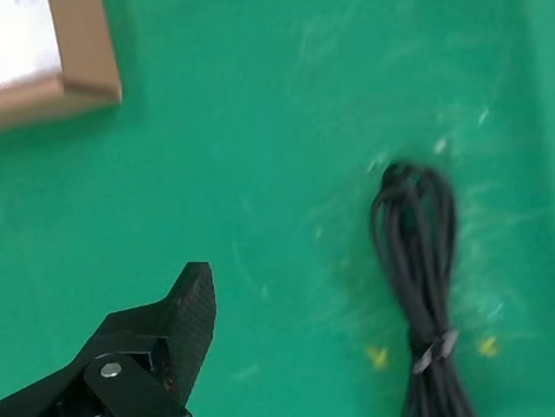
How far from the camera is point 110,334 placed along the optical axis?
12.4 cm

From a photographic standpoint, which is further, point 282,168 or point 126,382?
point 282,168

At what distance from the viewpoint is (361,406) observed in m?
0.312

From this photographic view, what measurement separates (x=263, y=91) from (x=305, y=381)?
0.551 ft

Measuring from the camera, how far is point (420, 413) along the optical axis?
0.286 meters

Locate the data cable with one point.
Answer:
(431, 325)

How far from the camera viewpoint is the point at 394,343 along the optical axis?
0.986 ft

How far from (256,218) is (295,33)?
10.2 cm

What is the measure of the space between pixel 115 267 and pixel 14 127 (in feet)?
0.335

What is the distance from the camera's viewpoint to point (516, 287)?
0.903 feet

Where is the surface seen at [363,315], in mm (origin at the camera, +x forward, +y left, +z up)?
(304, -49, -61)

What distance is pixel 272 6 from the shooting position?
11.64 inches

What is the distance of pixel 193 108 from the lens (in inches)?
12.51

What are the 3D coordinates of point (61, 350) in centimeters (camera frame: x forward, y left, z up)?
(37.1, 13.8, -9.3)

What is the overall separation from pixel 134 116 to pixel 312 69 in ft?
0.353

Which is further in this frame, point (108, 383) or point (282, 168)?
point (282, 168)

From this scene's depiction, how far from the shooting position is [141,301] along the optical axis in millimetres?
346
